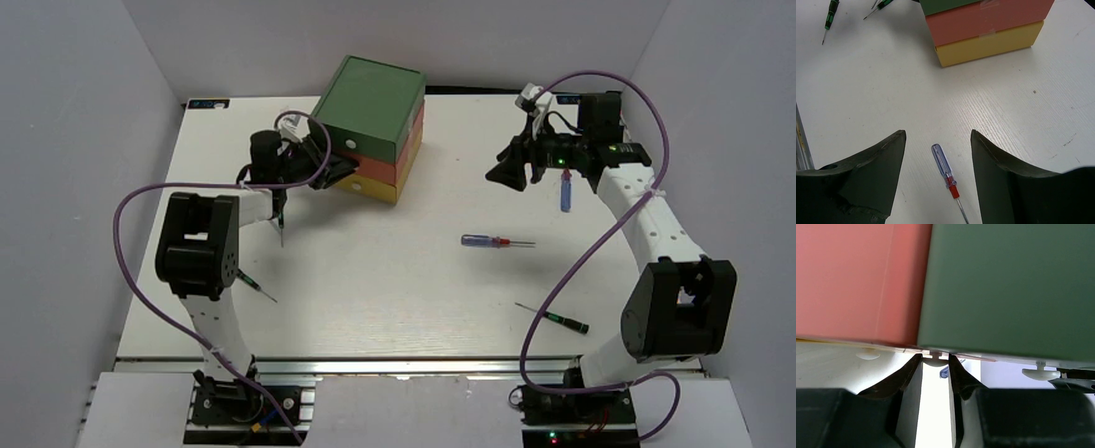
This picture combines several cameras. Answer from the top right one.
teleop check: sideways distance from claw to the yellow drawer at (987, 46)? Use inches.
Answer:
3.5 inches right to line up with the yellow drawer at (987, 46).
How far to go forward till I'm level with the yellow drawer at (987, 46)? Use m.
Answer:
Close to 0.251 metres.
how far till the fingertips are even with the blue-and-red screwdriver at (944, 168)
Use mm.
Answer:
It's 55 millimetres.
